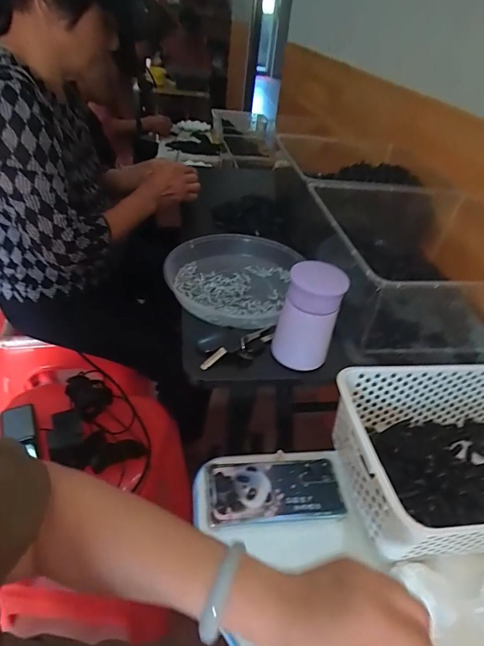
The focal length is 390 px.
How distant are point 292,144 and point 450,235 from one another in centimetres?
61.6

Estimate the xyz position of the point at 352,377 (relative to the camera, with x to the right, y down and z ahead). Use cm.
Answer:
(14.5, 7.2, 51.5)

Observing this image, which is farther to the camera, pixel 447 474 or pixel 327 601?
pixel 447 474

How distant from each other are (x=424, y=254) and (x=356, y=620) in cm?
70.3

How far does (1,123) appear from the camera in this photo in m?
0.677

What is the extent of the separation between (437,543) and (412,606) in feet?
0.429

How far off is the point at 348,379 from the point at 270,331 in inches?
5.08

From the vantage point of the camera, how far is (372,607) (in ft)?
0.869

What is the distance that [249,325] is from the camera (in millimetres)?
567

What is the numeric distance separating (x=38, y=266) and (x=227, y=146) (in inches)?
76.24

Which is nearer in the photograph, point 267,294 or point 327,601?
point 327,601

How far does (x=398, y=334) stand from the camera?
57.3cm

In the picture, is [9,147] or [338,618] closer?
[338,618]

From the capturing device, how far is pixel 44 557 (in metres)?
0.318

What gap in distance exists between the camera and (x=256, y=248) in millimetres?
727

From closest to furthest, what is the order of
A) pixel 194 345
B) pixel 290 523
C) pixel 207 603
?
pixel 207 603 → pixel 290 523 → pixel 194 345

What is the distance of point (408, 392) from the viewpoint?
0.553m

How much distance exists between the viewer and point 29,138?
0.689m

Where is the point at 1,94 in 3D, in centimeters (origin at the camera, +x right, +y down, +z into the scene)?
(-41.6, -39.5, 67.9)

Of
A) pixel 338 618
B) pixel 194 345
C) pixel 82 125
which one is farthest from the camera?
pixel 82 125

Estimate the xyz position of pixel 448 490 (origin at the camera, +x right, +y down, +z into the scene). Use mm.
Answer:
(258, 209, 489)

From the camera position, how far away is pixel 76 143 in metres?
0.817

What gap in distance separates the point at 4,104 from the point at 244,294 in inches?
21.05
